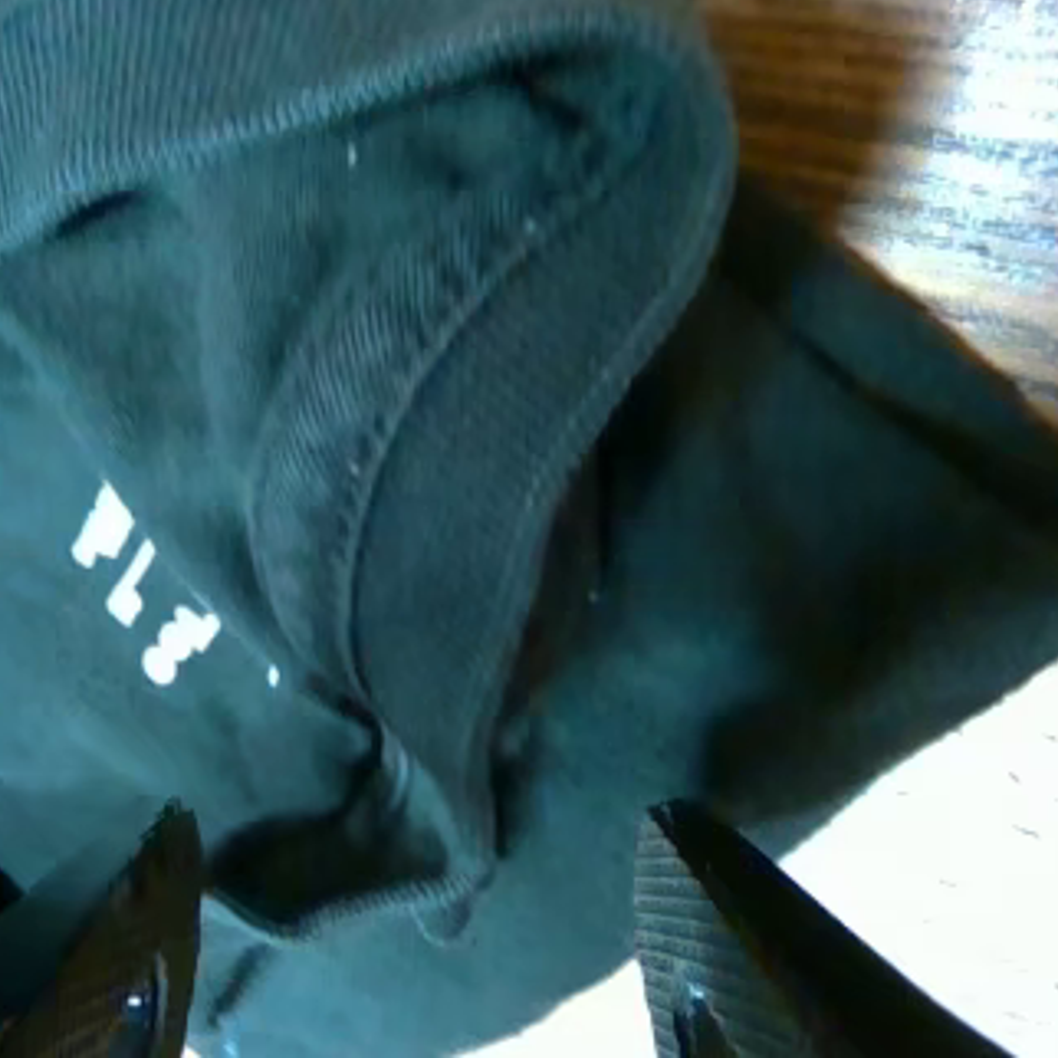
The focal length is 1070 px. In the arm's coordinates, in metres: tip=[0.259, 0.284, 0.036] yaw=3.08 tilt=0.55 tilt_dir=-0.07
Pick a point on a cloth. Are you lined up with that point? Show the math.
Cloth: pixel (711, 550)
Spot straight below the gripper: (513, 735)
Offset right in the picture ≈ 0.016 m
Offset up in the picture ≈ 0.023 m
Picture right, in the arm's axes = (cos(yaw), sin(yaw)) = (cos(3.08), sin(3.08)) = (-0.998, 0.062)
Picture up, in the arm's axes = (-sin(yaw), cos(yaw)) = (-0.062, -0.998)
Move = offset right · picture right + offset up · picture up = 0.016 · (-0.998, 0.062) + 0.023 · (-0.062, -0.998) = (-0.017, -0.022) m
New position = tip + move = (0.259, 0.284) + (-0.017, -0.022) = (0.242, 0.262) m
Length of the move = √((-0.017)² + (-0.022)²) = 0.028 m
Lined up (within 0.02 m)? 0.028 ≥ 0.02, so no
